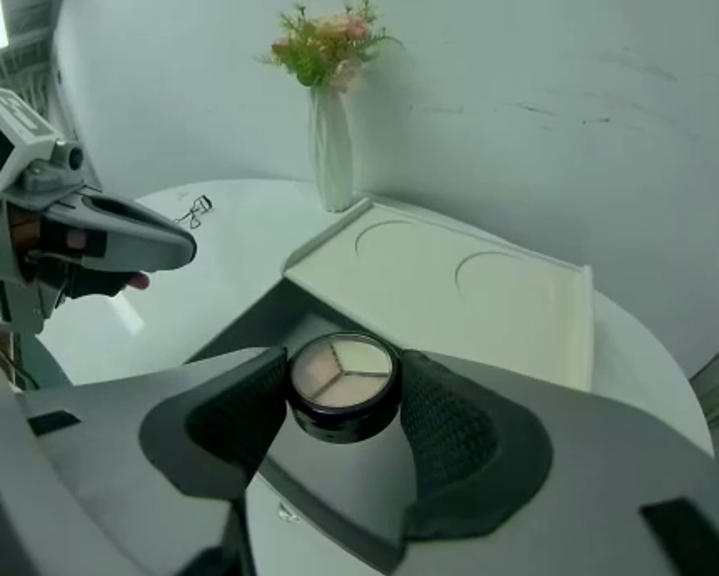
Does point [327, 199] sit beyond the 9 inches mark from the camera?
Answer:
Yes
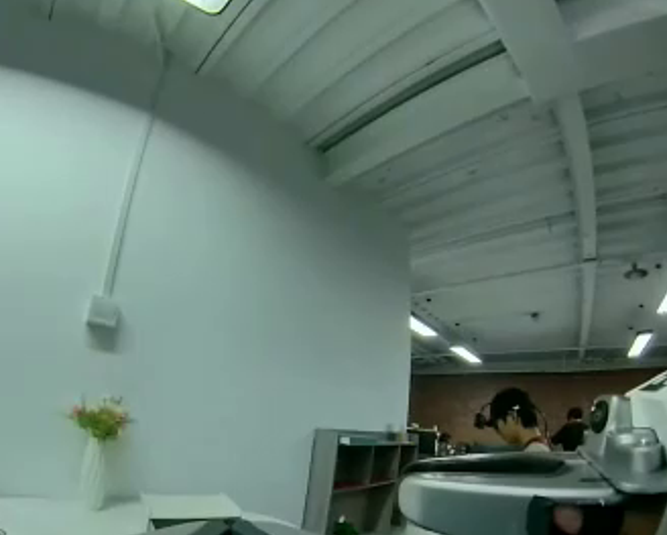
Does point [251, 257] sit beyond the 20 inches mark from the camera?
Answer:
Yes
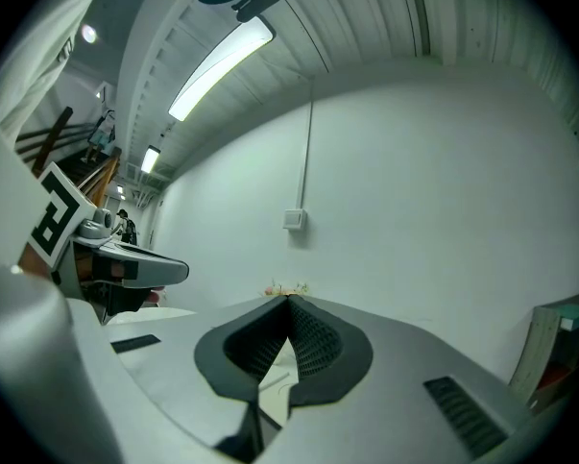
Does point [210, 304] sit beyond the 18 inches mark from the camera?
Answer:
Yes
